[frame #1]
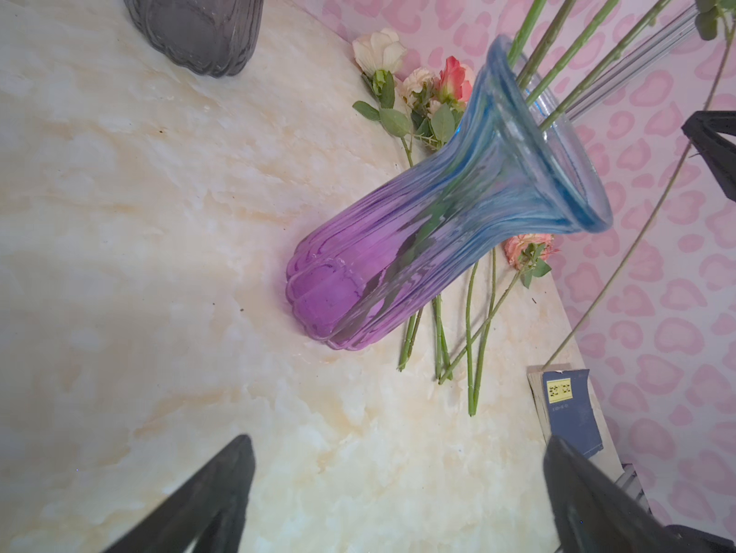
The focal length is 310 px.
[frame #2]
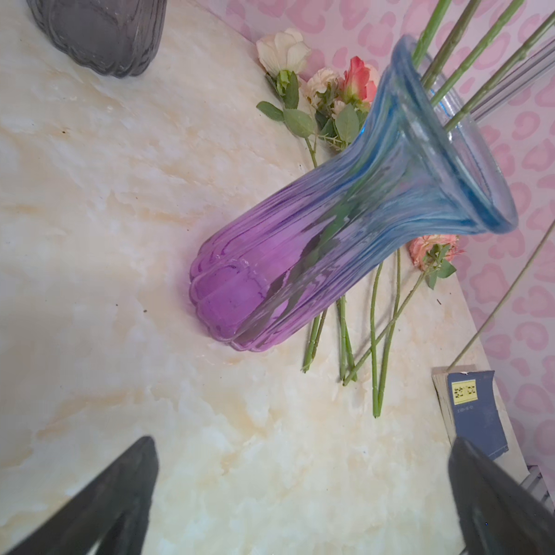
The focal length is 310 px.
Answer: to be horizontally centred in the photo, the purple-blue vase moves left.
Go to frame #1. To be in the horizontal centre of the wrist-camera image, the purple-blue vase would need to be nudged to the left.
